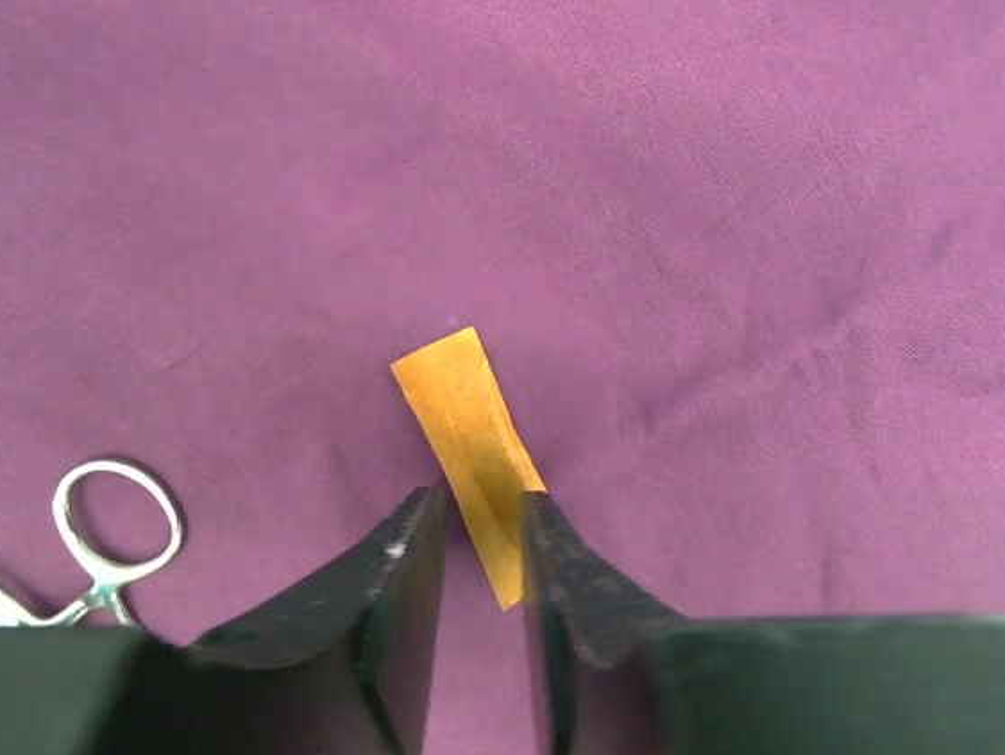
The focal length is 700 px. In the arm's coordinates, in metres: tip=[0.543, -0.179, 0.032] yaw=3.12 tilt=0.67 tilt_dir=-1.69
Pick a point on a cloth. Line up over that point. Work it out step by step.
Cloth: pixel (750, 231)
Spot straight below the gripper: (479, 494)
Offset right in the image ≈ 0.058 m
Offset up in the image ≈ 0.055 m
Image right, in the arm's axes = (cos(yaw), sin(yaw)) = (cos(3.12), sin(3.12)) = (-1.000, 0.022)
Image up, in the arm's axes = (-sin(yaw), cos(yaw)) = (-0.022, -1.000)
Move = offset right * image right + offset up * image up = 0.058 * (-1.000, 0.022) + 0.055 * (-0.022, -1.000) = (-0.059, -0.054) m
Goal = tip + move = (0.543, -0.179) + (-0.059, -0.054) = (0.484, -0.233) m
Length of the move = sqrt((-0.059)^2 + (-0.054)^2) = 0.080 m
Lined up already (within 0.02 m)? 0.080 >= 0.02, so no
